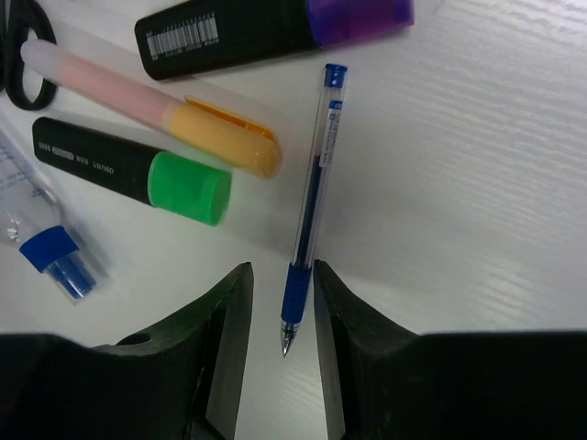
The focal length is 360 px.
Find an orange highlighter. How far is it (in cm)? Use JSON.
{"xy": [225, 135], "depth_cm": 13.9}
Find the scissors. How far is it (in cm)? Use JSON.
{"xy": [27, 16], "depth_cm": 16.4}
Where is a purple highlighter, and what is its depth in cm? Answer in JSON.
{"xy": [203, 36], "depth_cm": 13.4}
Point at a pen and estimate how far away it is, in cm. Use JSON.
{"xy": [333, 91], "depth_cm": 13.7}
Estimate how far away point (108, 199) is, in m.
0.191
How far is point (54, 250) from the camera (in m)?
0.188
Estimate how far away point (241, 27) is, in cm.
12.7
